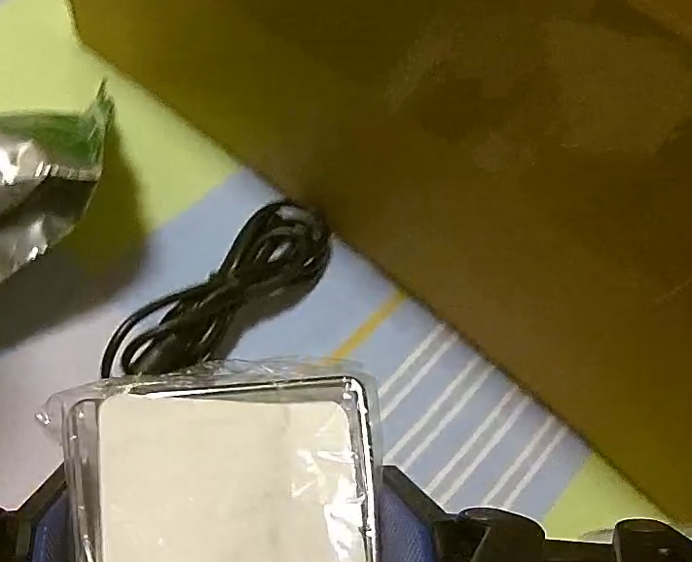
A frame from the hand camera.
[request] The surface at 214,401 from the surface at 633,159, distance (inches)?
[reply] 3.4
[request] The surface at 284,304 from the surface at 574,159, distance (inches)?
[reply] 3.8
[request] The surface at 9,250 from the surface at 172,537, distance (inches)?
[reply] 4.0
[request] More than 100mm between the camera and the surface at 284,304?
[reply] yep
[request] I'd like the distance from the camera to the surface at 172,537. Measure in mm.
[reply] 99
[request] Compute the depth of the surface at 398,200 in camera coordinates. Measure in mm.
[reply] 185
